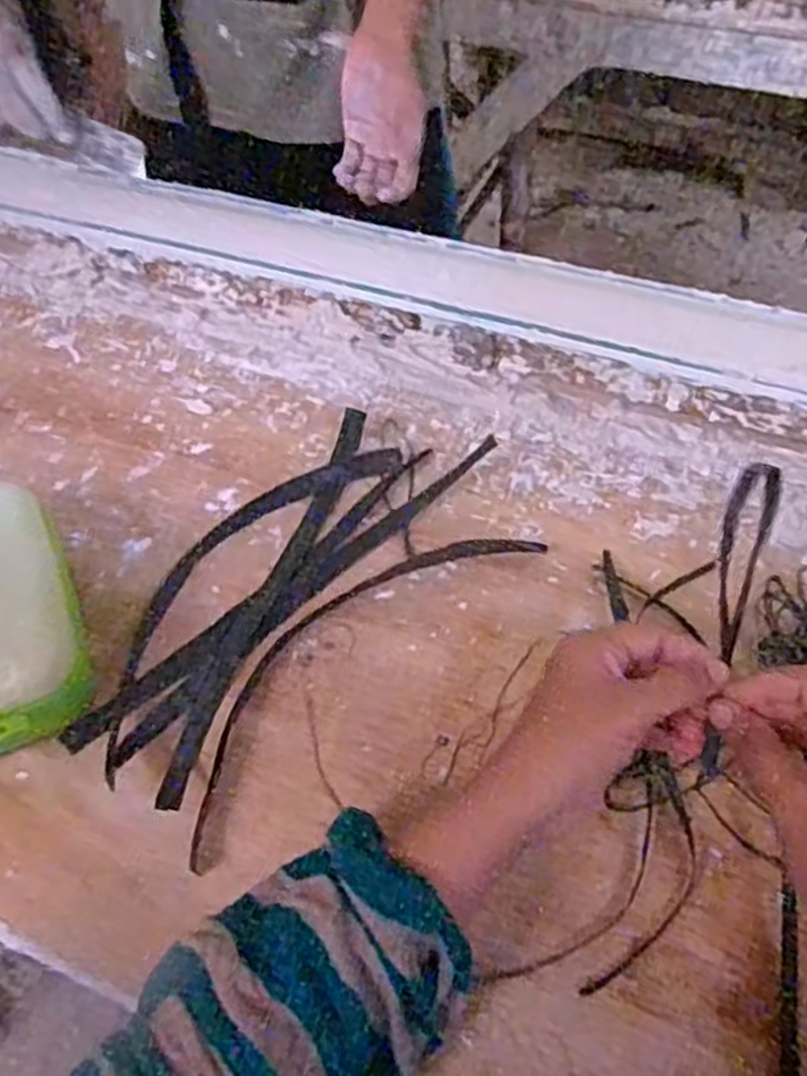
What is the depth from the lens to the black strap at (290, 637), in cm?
52.7
